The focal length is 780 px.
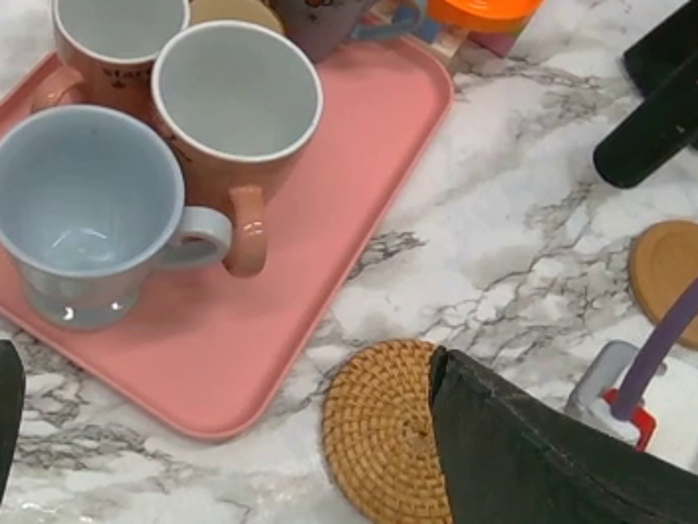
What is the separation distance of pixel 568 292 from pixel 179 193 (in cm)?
26.9

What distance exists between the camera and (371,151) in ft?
1.638

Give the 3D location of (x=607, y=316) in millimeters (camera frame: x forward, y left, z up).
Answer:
(501, -159, -34)

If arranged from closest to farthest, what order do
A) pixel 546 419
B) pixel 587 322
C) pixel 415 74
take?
1. pixel 546 419
2. pixel 587 322
3. pixel 415 74

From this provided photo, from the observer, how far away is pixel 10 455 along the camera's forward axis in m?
0.137

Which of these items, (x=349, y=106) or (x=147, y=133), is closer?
(x=147, y=133)

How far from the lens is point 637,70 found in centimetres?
59.5

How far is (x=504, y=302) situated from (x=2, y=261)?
292mm

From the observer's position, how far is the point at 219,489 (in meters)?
0.384

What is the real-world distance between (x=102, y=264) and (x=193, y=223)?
7.5 centimetres

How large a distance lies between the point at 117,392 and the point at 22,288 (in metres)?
0.073

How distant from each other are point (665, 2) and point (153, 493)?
1.801 ft

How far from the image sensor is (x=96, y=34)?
0.393 m

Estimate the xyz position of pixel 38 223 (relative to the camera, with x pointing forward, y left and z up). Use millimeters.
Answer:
(365, 151, 19)

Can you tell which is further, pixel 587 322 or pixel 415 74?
pixel 415 74

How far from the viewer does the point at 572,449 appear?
0.098 meters

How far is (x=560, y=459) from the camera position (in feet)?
0.310

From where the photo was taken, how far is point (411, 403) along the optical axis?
0.430 m

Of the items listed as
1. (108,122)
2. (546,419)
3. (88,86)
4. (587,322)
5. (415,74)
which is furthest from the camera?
(415,74)

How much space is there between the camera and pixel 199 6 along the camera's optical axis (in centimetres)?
43.9

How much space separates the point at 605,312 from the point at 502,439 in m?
0.414

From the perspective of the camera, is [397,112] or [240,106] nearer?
[240,106]

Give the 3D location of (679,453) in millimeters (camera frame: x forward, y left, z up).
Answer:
(272, -109, -64)
